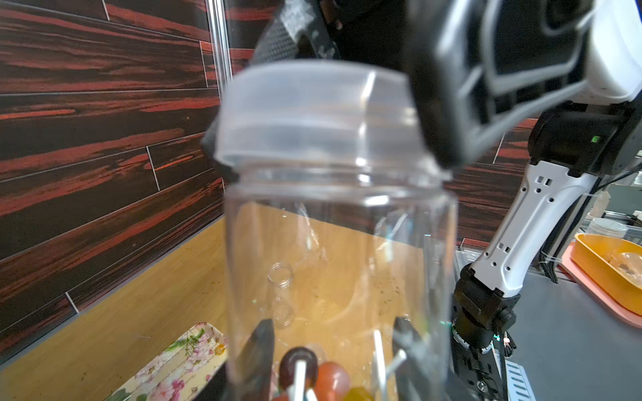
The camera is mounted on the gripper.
What depth would a depth sensor at the camera report for the jar at (340, 260)?
[a] 60 mm [b] 34 mm
=> a
How far does the camera sit from the spot at pixel (70, 134)?
[a] 1153 mm [b] 682 mm [c] 1951 mm [d] 403 mm
=> d
Give me the depth of the spot at pixel (197, 241).
[a] 658 mm [b] 1282 mm
=> a
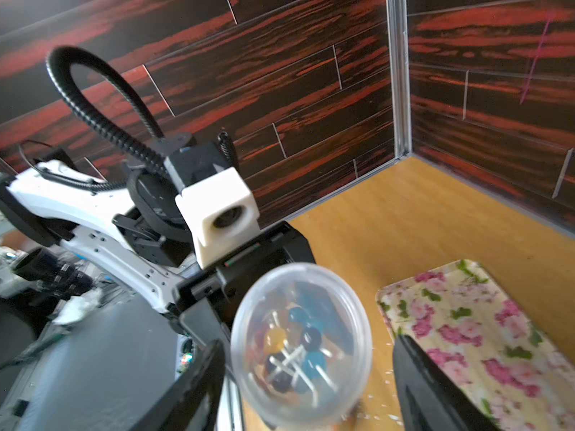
What depth would a depth sensor at the camera report for the spot at pixel (221, 129)?
[a] 329 mm [b] 669 mm
=> b
How far does the camera sit from the spot at pixel (428, 297)?
[a] 455 mm [b] 289 mm
=> a
Give me the depth of the tray at (477, 336).
[a] 762 mm [b] 1516 mm [c] 193 mm [d] 383 mm
=> d
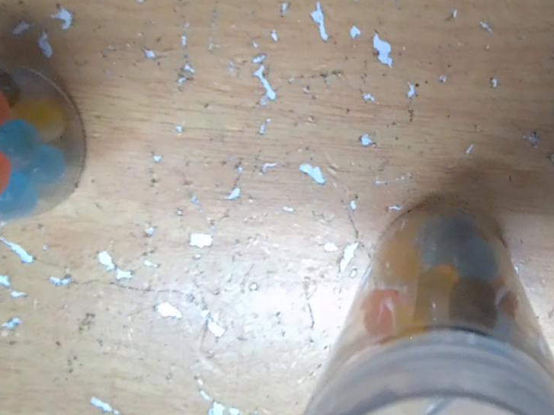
What depth would a depth sensor at the camera report for the spot at pixel (521, 37)?
[a] 19 mm [b] 38 mm [c] 162 mm [d] 79 mm
=> c
How far does the camera sit from the spot at pixel (168, 132)?
[a] 208 mm [b] 111 mm
=> a
Give me the depth of the spot at pixel (233, 235).
[a] 208 mm [b] 129 mm [c] 539 mm [d] 335 mm
=> a
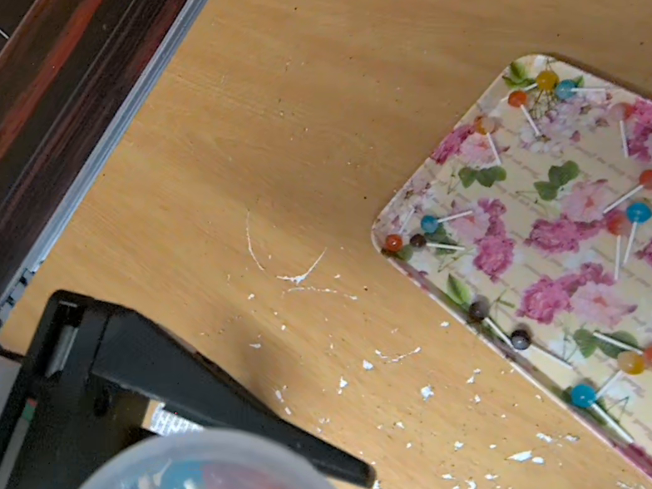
What depth would a depth sensor at the camera report for the spot at pixel (63, 179)?
[a] 2939 mm [b] 5931 mm [c] 1456 mm [d] 721 mm
=> d
How far does the camera sit from the flowered tray at (382, 229)?
[a] 527 mm [b] 264 mm
=> a
Give me the depth of the spot at pixel (571, 125).
[a] 173 mm [b] 514 mm [c] 358 mm [d] 249 mm
=> b
